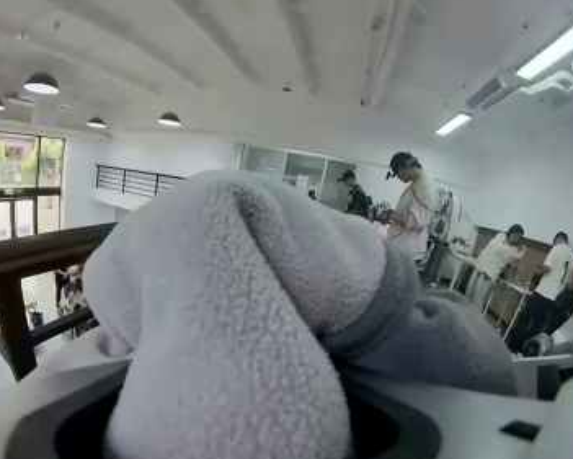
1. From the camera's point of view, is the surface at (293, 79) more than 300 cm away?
yes
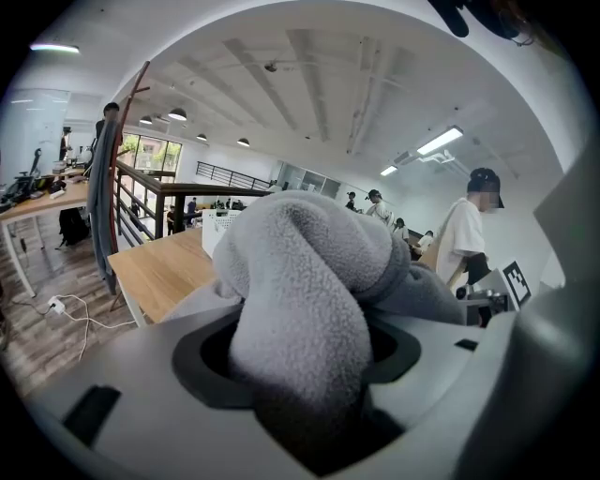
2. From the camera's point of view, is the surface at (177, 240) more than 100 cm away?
no
